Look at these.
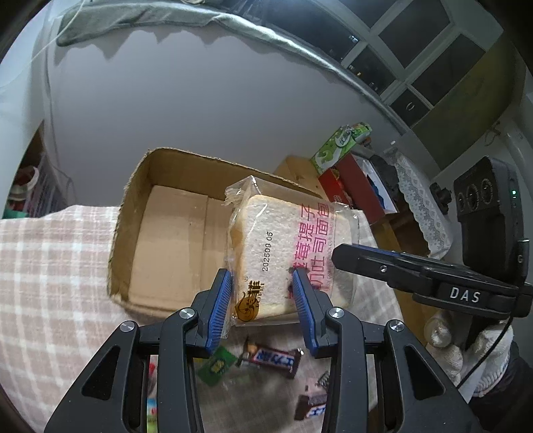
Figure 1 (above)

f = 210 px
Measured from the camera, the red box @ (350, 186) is 79.7 centimetres away.
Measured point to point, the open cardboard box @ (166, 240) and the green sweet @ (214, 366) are 15.0 centimetres apart.
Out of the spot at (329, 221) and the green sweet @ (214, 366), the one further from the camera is the green sweet @ (214, 366).
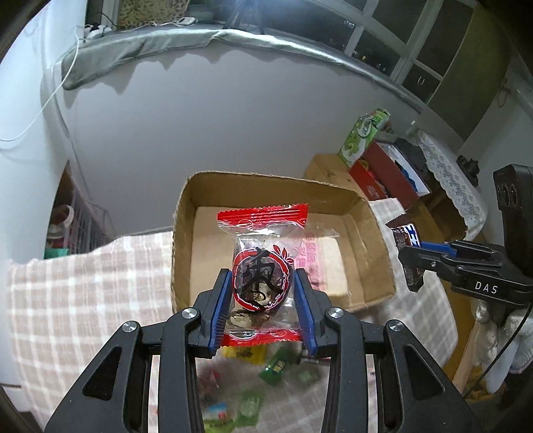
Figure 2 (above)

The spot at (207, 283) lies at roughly 22.2 centimetres from the camera.
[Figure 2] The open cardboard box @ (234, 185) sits 25.7 centimetres from the camera.
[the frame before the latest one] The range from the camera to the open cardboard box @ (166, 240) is 21.4 centimetres.
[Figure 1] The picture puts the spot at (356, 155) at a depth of 81.7 centimetres.
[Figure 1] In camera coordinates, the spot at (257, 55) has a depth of 42.0 centimetres.
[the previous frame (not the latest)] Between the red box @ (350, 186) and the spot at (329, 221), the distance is 73.6 centimetres.
